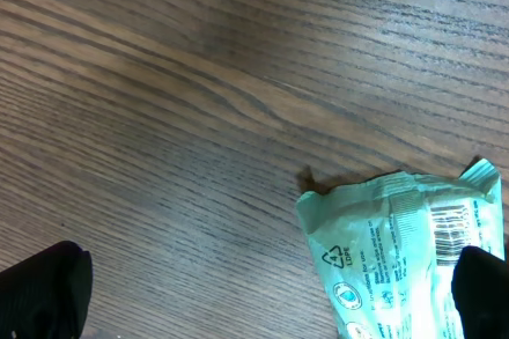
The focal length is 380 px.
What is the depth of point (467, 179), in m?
0.153
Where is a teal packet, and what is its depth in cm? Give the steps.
Pixel: (391, 227)
Edges: (318, 272), (502, 244)
Size in the image = √((502 − 318)² + (272 − 244)²) = 186 px
Real size ≈ 7.3 cm
Depth = focal length × real size ÷ size in the image = 380 × 7.3 ÷ 186 = 14.9 cm
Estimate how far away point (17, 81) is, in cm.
17.0
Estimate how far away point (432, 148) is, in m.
0.156
